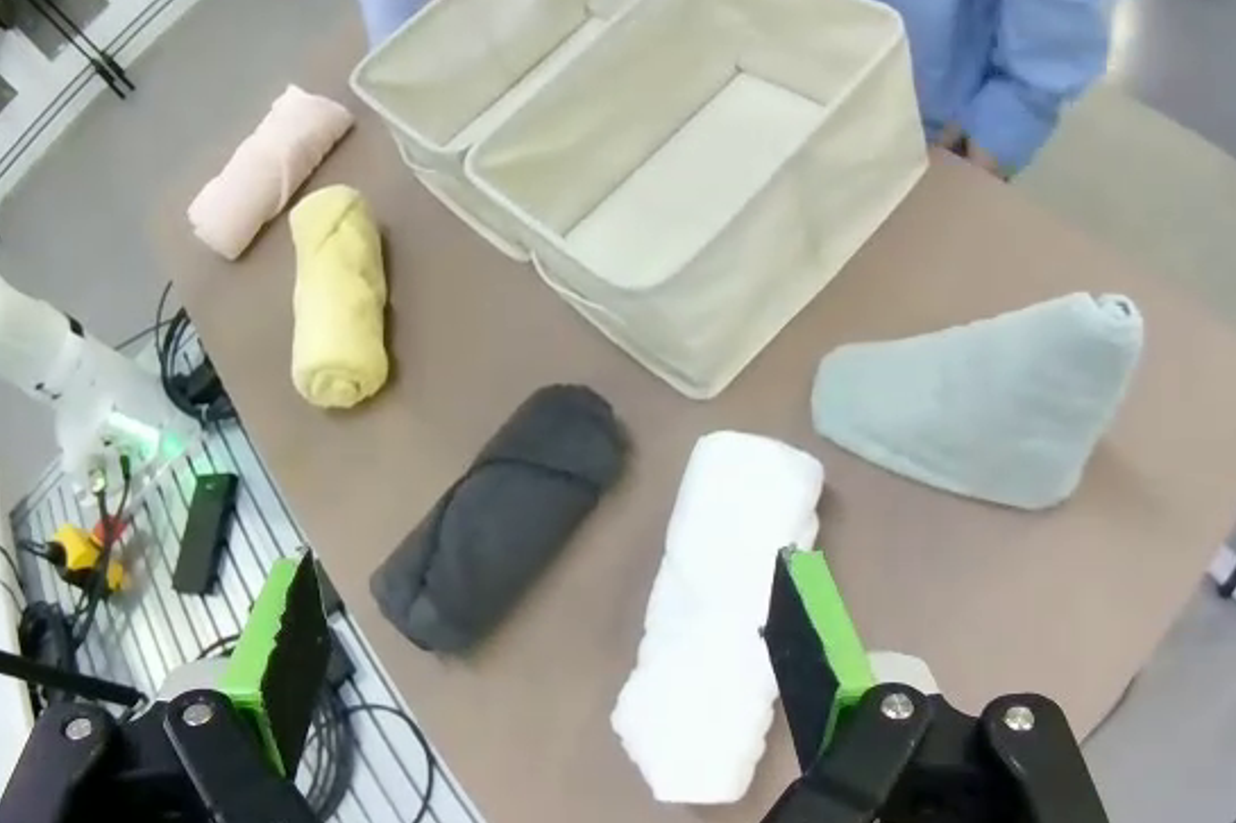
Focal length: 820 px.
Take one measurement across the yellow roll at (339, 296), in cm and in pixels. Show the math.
Actual size ~ 8.4 cm
Endpoints: (293, 298), (386, 295)
Size in the image = sqrt((386 - 293)**2 + (298 - 295)**2) = 93 px
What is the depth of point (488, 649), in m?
0.559
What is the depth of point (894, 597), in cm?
46.0
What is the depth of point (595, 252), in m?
0.695
